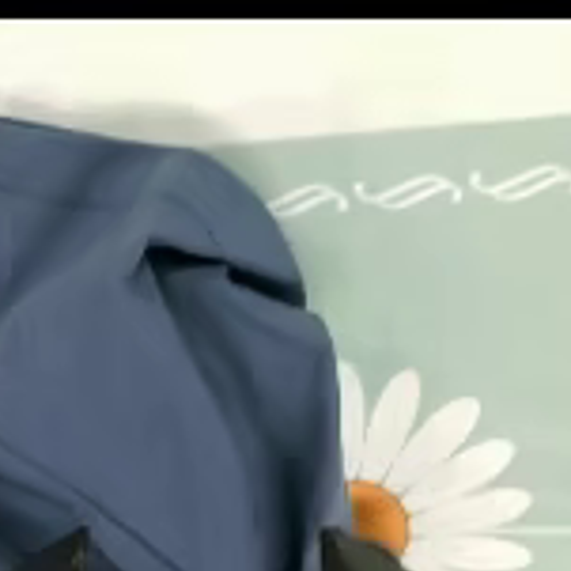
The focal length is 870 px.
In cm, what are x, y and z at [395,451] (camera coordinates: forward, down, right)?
(30.5, 5.8, 3.8)

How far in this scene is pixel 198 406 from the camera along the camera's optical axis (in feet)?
0.870

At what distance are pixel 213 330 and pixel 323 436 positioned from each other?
0.158 ft

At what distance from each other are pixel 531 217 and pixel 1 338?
17.6 centimetres

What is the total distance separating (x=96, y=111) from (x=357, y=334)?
0.373 feet

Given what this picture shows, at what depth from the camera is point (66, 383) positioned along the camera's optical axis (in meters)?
0.272

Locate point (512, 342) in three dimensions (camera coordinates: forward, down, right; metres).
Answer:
(0.296, 0.019, 0.075)

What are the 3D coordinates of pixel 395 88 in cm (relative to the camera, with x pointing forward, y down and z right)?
(28.3, -6.0, 3.3)

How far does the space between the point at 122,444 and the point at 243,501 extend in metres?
0.044

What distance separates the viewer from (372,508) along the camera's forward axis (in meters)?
0.308

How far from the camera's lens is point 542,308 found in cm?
29.4

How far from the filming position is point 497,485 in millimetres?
306

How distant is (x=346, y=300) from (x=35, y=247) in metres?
0.106

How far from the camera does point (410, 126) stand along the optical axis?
11.23 inches

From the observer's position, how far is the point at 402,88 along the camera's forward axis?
28.3 cm

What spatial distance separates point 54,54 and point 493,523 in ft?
0.716

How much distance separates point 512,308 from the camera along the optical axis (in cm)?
29.4

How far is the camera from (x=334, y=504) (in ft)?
0.881
